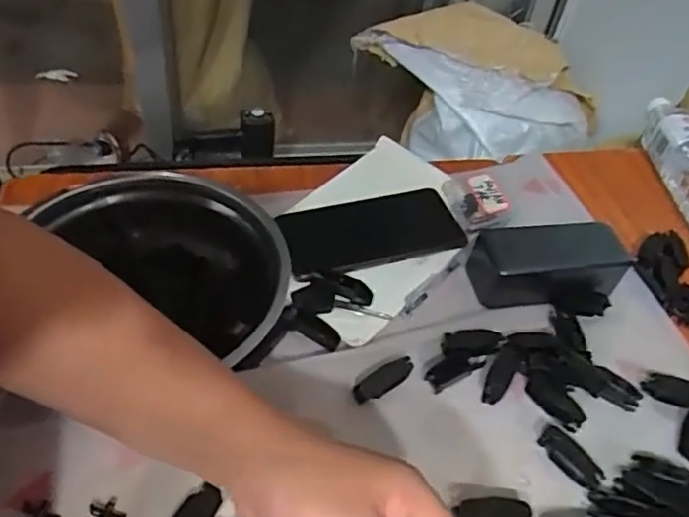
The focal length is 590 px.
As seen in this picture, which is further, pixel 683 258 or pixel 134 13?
pixel 134 13

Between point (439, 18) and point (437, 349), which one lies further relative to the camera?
point (439, 18)

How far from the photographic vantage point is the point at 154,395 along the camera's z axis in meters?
0.28

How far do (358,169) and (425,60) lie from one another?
0.62m

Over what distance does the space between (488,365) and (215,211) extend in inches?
9.93

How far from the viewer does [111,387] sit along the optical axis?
0.949ft

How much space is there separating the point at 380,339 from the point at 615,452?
0.19m

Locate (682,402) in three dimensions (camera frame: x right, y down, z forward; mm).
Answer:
(263, 111, 454)

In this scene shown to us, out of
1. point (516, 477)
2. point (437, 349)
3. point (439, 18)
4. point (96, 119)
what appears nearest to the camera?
point (516, 477)

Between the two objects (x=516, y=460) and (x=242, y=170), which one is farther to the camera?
(x=242, y=170)

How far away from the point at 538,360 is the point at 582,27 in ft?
2.97

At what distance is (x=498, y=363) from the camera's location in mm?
458

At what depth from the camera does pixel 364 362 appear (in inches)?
17.57

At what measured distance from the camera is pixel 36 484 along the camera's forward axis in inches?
14.71

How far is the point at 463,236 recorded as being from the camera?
53.5cm

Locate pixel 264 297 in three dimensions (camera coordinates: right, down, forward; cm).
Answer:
(-6.5, 3.1, 48.9)

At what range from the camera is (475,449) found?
424mm

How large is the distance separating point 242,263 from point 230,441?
0.771 ft

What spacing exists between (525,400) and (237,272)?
249mm

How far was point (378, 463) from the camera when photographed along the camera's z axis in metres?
0.27

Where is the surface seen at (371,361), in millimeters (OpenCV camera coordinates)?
(20, 77, 447)

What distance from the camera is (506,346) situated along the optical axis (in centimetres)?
46.5

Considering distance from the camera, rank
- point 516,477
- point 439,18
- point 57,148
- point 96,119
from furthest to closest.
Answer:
point 96,119 > point 57,148 > point 439,18 > point 516,477
